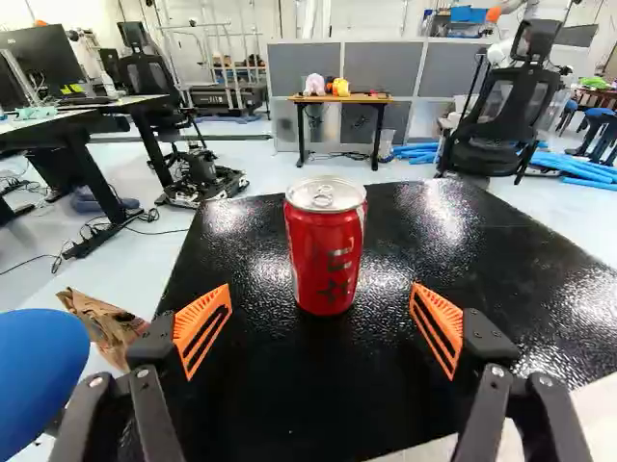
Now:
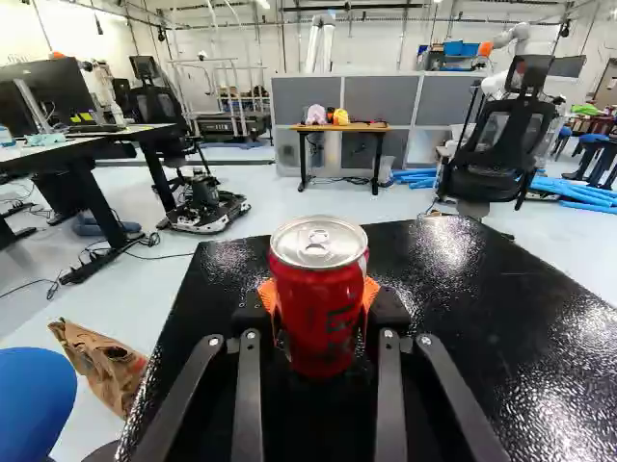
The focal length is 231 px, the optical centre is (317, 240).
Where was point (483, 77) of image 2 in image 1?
[489, 44]
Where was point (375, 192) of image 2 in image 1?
[375, 168]
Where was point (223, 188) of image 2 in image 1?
[220, 163]
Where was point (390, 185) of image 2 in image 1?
[390, 160]
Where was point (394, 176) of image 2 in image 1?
[395, 151]
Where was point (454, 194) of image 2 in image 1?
[454, 169]
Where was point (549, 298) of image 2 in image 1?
[530, 247]
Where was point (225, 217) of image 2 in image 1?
[223, 192]
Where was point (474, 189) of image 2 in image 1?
[475, 162]
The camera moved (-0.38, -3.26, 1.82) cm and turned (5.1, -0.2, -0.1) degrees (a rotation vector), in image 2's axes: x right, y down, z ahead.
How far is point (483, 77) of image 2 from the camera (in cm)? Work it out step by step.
In image 1: (489, 44)
Lens distortion: too large to triangulate
Estimated depth ≈ 243.1 cm
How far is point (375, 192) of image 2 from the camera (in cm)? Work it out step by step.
In image 1: (375, 168)
Lens distortion: small
Without the rotation = (375, 168) rotated by (-5.1, 0.2, 0.1) degrees = (375, 190)
Parallax in y = 190 - 192 = -2 px, too small to triangulate
Estimated depth ≈ 265.3 cm
